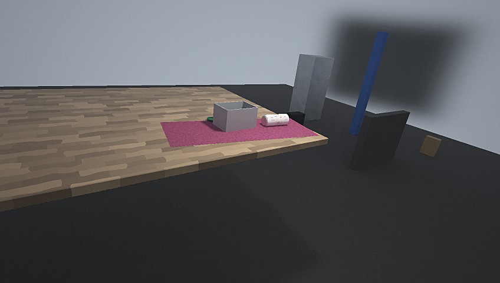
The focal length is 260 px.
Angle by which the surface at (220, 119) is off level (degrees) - 90 deg
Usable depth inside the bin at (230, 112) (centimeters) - 9 cm
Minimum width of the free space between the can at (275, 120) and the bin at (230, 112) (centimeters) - 5 cm
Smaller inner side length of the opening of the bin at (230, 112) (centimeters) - 10 cm
